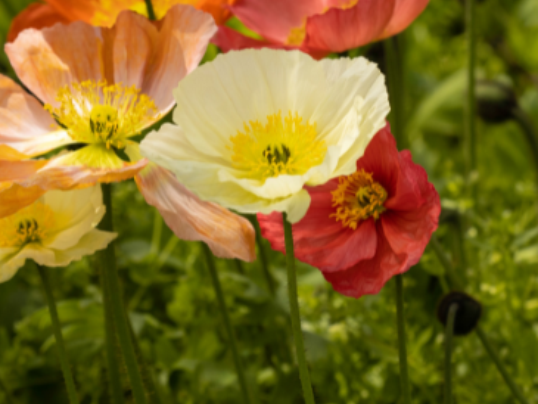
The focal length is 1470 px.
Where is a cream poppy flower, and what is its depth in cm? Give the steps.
Pixel: (269, 129)
Endpoints: (145, 155), (386, 99)
Span in pixels = √((386 − 145)² + (155 − 99)²) = 247 px
Real span ≈ 6.5 cm
Depth = focal length × real span ÷ span in pixels = 1470 × 6.5 ÷ 247 = 38.7 cm
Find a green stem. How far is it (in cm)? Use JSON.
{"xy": [470, 61], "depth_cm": 58.8}
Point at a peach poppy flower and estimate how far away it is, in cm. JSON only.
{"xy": [75, 117], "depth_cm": 42.4}
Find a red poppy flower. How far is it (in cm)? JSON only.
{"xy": [338, 5], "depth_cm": 49.0}
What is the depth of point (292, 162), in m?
0.386
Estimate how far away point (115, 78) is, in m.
0.436
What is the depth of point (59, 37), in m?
0.437
